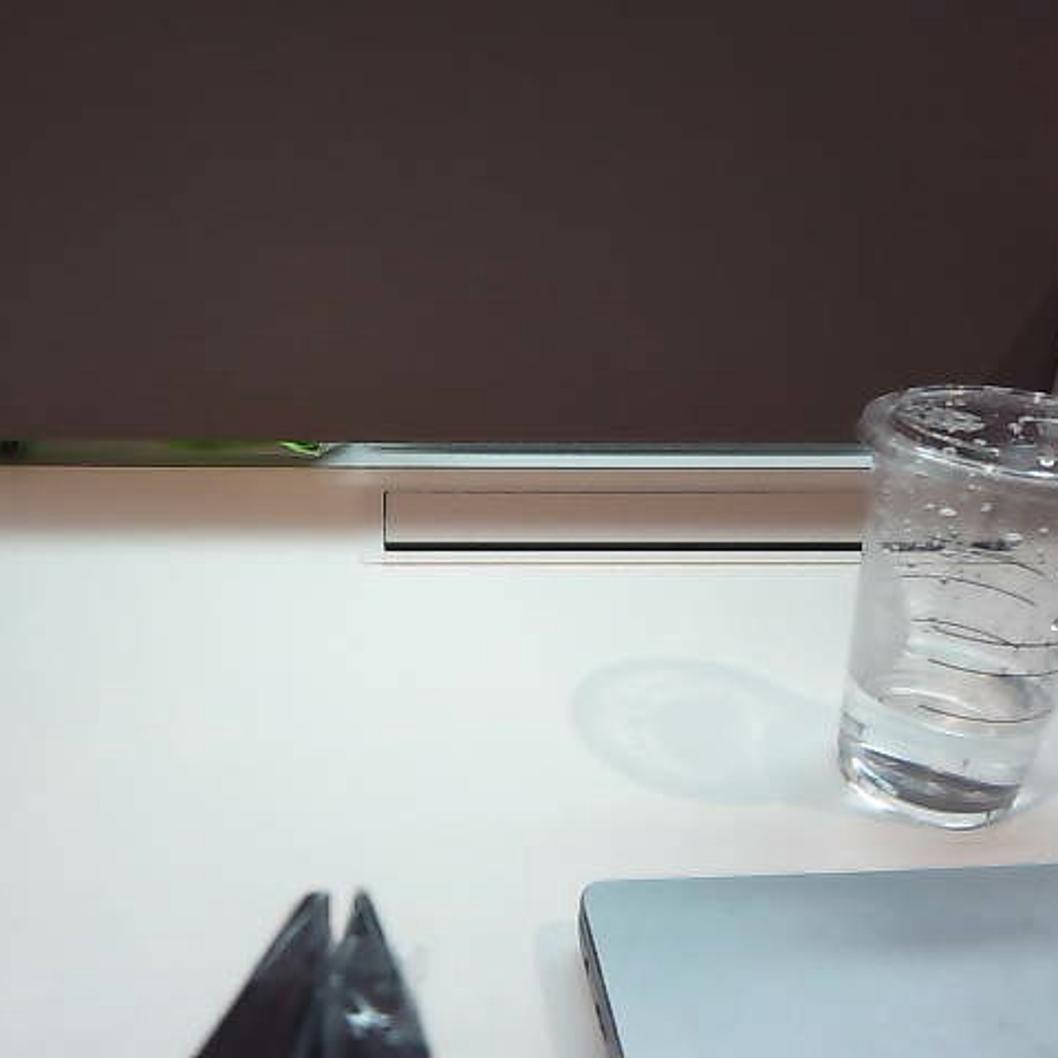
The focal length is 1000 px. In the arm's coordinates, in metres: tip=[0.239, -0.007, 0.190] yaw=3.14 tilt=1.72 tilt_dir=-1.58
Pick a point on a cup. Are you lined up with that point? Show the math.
Cup: at (997, 483)
Where the gripper would land, going straight down: below the picture
Error right in the picture ≈ 0.182 m
Error up in the picture ≈ 0.220 m
Picture right, in the arm's axes = (cos(yaw), sin(yaw)) = (cos(3.14), sin(3.14)) = (-1.000, 0.002)
Picture up, in the arm's axes = (-sin(yaw), cos(yaw)) = (-0.002, -1.000)
Move = error right × picture right + error up × picture up = 0.182 × (-1.000, 0.002) + 0.220 × (-0.002, -1.000) = (-0.182, -0.220) m
Goal = tip + move = (0.239, -0.007) + (-0.182, -0.220) = (0.057, -0.227) m
Distance to move = √((-0.182)² + (-0.220)²) = 0.286 m
Lined up (within 0.02 m)? 0.286 ≥ 0.02, so no
